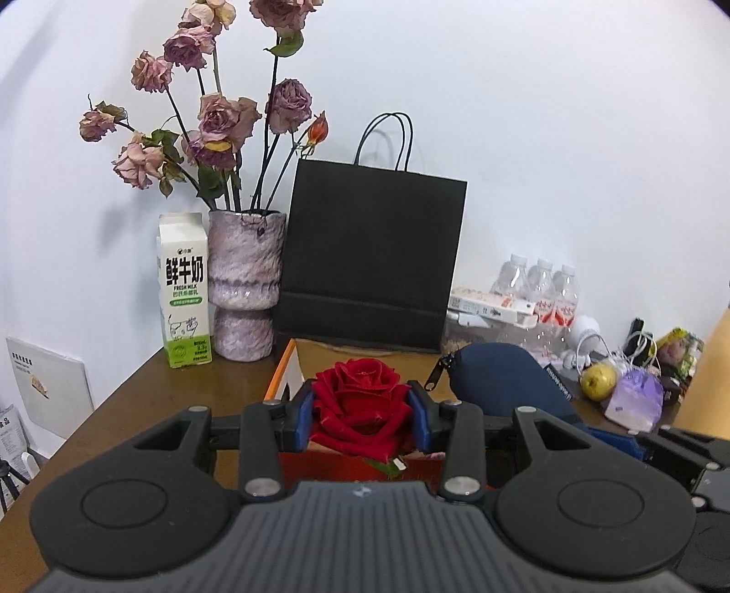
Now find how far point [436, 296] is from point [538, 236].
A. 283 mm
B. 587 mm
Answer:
A. 283 mm
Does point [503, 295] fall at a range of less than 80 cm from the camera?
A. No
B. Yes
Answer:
B. Yes
